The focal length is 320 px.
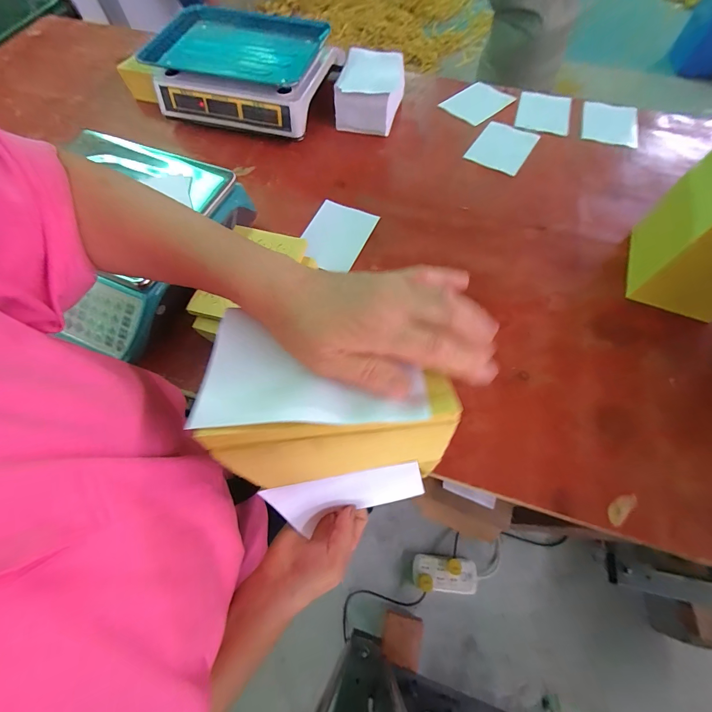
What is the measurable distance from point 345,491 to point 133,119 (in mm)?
910

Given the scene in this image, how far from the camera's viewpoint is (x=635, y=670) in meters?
1.012

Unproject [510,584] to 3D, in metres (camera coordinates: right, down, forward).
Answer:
(0.504, 0.748, 1.059)

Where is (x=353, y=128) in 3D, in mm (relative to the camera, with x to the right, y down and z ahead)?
(-5, -479, 682)

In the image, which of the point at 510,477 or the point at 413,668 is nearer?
the point at 510,477

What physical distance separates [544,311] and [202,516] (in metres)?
0.510

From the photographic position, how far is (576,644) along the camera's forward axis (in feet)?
3.048

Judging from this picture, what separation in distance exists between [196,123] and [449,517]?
99.3 cm

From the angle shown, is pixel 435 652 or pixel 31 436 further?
pixel 435 652

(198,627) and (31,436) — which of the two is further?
(198,627)

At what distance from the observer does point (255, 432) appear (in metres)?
0.199

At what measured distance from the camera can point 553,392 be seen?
43.9 cm

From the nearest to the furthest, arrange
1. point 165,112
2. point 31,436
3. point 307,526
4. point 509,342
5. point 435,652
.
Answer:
point 31,436, point 307,526, point 509,342, point 165,112, point 435,652

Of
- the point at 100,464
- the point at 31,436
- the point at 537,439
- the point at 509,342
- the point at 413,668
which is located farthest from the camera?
the point at 413,668

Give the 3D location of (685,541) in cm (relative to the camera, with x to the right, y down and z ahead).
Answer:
(36.4, 20.5, 35.7)

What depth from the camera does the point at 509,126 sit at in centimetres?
70.1

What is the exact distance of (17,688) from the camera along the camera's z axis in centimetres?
13.0

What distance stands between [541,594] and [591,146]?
4.040ft

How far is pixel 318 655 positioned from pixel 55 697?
1.187m

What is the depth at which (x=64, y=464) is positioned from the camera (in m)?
0.165

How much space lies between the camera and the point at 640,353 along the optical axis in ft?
1.509

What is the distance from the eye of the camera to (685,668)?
95.8 centimetres

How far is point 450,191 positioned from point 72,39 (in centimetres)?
104.7
